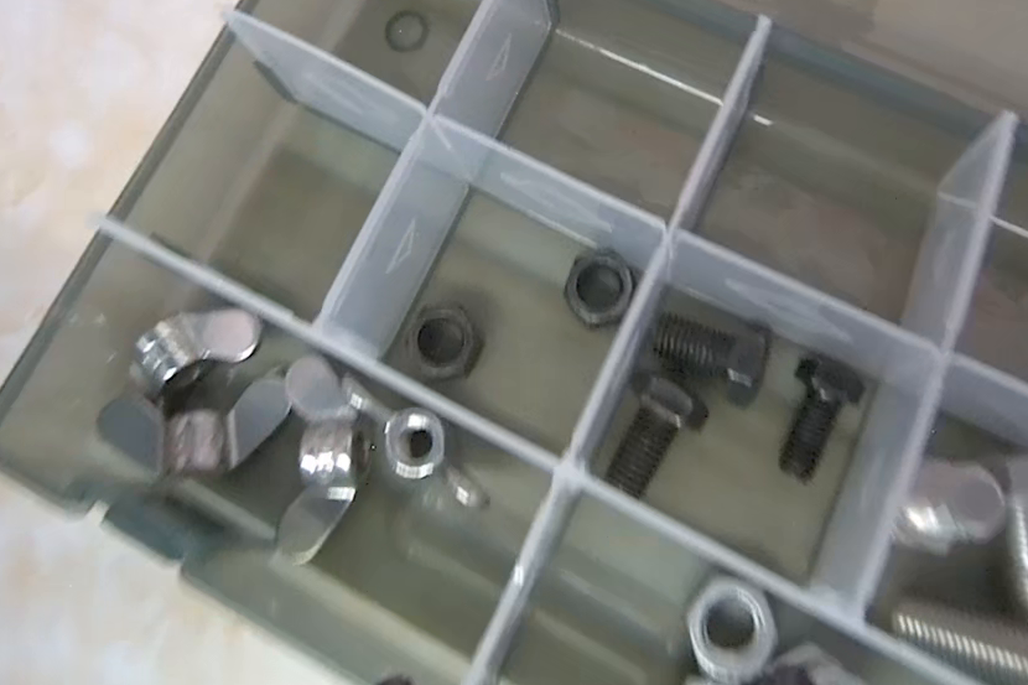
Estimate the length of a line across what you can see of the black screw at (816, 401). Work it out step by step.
Real size ≈ 3.2 cm
Edge pixels: (779, 459), (841, 364)
Apparent size = √((841 - 779)² + (459 - 364)²) = 113 px
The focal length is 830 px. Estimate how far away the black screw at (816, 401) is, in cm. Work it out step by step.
Distance from the camera = focal length × real size / apparent size = 830 × 3.2 / 113 = 23.5 cm
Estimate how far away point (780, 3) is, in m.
0.293
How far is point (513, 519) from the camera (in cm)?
25.1
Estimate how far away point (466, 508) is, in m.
0.253
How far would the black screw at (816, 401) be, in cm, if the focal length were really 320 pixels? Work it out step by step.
Distance from the camera = focal length × real size / apparent size = 320 × 3.2 / 113 = 9.1 cm
